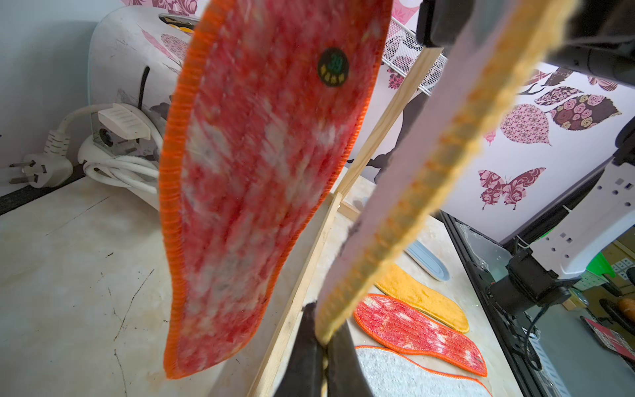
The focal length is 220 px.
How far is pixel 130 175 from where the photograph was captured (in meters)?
0.225

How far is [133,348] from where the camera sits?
0.626 feet

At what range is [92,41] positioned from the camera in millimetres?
235

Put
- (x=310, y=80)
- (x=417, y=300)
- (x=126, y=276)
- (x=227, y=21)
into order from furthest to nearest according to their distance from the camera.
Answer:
(x=417, y=300) → (x=126, y=276) → (x=310, y=80) → (x=227, y=21)

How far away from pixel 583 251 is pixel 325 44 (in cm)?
51.5

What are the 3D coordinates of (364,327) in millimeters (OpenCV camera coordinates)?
(60, 174, 301)

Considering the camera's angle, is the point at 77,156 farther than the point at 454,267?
No

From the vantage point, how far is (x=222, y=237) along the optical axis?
0.298ft

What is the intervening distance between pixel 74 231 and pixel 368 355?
0.358 meters

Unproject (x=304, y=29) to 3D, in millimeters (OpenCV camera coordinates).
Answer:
(-5, -49, 72)

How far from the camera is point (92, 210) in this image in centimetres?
25.8

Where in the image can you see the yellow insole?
(445, 148)

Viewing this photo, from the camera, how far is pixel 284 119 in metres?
0.083

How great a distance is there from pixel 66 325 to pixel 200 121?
242mm

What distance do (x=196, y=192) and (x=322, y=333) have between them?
60 millimetres

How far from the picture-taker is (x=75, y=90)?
276 mm

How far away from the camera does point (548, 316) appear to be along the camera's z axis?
57.1 cm

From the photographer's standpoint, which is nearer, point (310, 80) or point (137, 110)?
point (310, 80)
